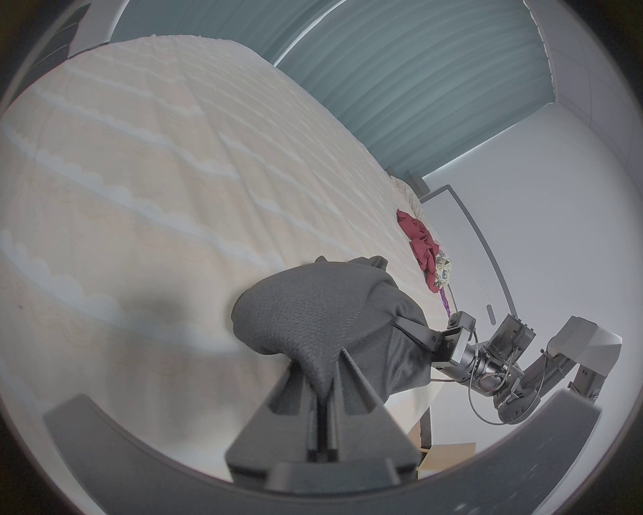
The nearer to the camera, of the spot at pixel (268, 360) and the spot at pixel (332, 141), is the spot at pixel (268, 360).
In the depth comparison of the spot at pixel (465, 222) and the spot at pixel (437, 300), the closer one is the spot at pixel (437, 300).
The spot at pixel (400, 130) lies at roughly 1.297 meters from the camera.
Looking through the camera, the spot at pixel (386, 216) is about 0.593 meters away.
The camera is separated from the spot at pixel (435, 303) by 0.664 meters.
